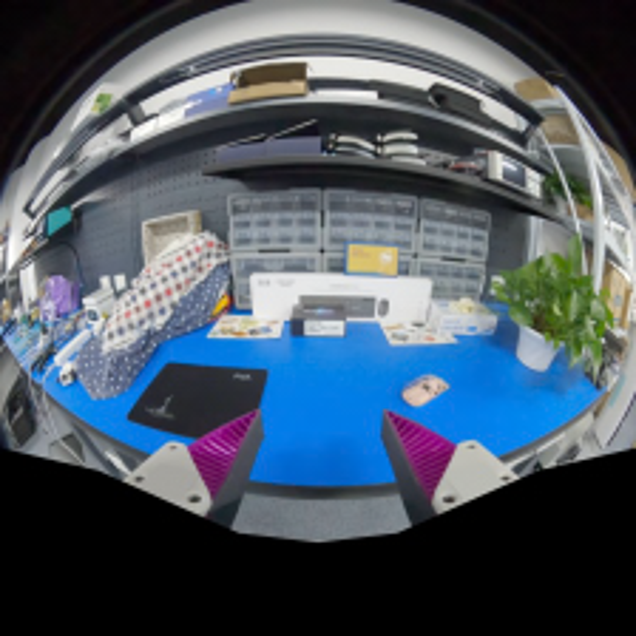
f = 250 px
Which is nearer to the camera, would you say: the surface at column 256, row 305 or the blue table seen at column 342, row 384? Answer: The blue table seen at column 342, row 384.
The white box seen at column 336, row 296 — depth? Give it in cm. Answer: About 71.3 cm.
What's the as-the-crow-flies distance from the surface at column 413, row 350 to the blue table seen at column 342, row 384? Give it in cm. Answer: About 22.9 cm.
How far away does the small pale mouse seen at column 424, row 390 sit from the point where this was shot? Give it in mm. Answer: About 427 mm.
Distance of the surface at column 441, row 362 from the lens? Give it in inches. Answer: About 21.3 in.
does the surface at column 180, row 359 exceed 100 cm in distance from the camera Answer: No.
